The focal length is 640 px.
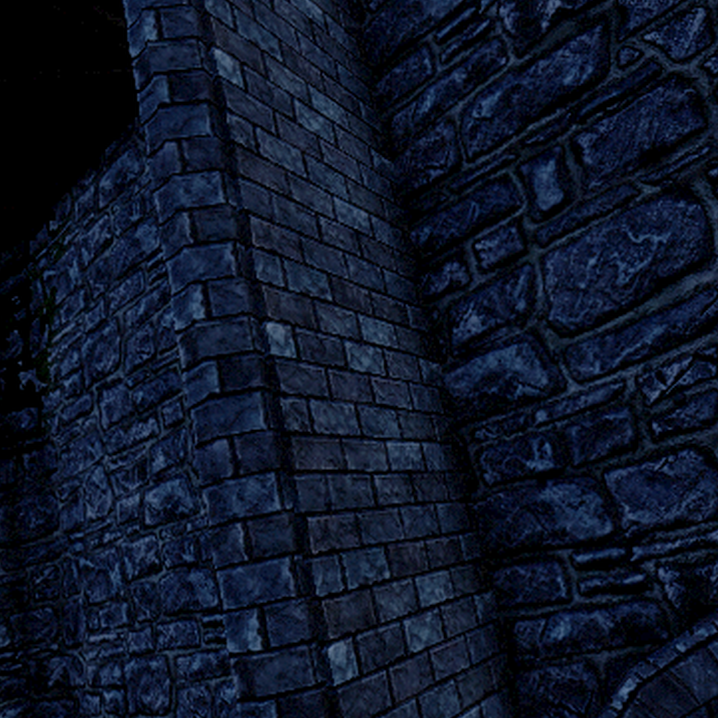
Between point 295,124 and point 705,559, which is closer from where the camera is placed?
point 705,559

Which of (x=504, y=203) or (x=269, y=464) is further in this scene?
(x=504, y=203)

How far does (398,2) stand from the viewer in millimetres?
4943

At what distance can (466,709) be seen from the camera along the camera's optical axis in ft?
10.3

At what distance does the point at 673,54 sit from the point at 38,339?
7.16 m

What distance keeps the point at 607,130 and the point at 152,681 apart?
5.90m

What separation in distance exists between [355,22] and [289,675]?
452 centimetres

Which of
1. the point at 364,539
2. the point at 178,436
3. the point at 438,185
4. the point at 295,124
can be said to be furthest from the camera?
the point at 178,436

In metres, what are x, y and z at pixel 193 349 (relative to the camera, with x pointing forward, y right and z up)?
(2.98, -0.77, 0.03)

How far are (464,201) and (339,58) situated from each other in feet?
4.30

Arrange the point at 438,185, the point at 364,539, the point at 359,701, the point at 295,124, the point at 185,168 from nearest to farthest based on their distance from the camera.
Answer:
the point at 359,701, the point at 364,539, the point at 185,168, the point at 295,124, the point at 438,185

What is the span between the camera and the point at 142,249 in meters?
6.67

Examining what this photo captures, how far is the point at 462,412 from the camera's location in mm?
4128

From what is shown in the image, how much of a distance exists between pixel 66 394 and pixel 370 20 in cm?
504

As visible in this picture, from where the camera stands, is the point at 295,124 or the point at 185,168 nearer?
the point at 185,168

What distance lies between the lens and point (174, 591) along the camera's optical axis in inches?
226

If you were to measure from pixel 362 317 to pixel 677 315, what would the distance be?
167cm

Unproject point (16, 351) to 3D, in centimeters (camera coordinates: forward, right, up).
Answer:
(809, -435, 5)

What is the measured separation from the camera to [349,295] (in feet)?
12.1

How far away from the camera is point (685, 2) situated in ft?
12.2

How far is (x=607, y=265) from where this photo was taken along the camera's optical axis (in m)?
3.72

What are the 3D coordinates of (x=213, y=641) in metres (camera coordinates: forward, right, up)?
(5.30, -1.30, -2.52)

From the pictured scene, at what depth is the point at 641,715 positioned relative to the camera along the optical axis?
10.2 ft
